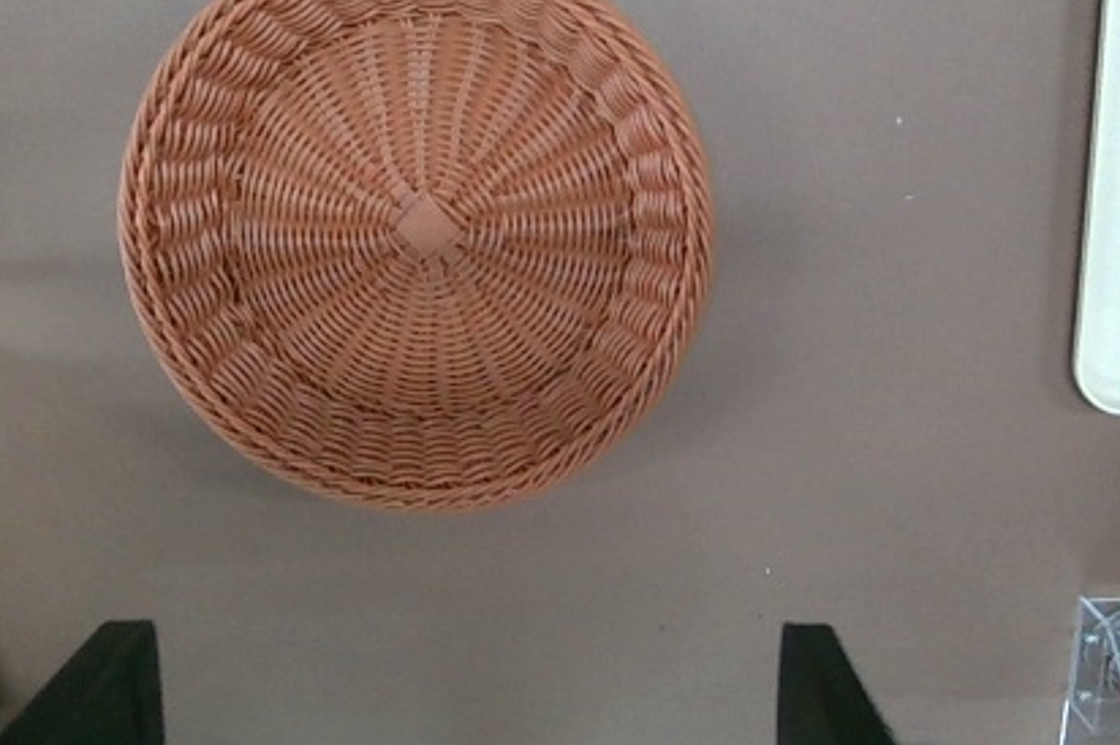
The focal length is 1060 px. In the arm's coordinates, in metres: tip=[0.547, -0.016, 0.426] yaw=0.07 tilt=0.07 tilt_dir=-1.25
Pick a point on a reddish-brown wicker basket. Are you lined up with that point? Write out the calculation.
Reddish-brown wicker basket: pixel (420, 205)
Where the gripper would land: (516, 224)
Offset right in the image ≈ -0.051 m
Offset up in the image ≈ 0.011 m
Image right, in the arm's axes = (cos(yaw), sin(yaw)) = (cos(0.07), sin(0.07)) = (0.998, 0.070)
Image up, in the arm's axes = (-sin(yaw), cos(yaw)) = (-0.070, 0.998)
Move = offset right × image right + offset up × image up = -0.051 × (0.998, 0.070) + 0.011 × (-0.070, 0.998) = (-0.052, 0.007) m
Target = tip + move = (0.547, -0.016) + (-0.052, 0.007) = (0.495, -0.009) m
Distance to move = √((-0.052)² + 0.007²) = 0.052 m
Lined up (within 0.02 m)? 0.052 ≥ 0.02, so no
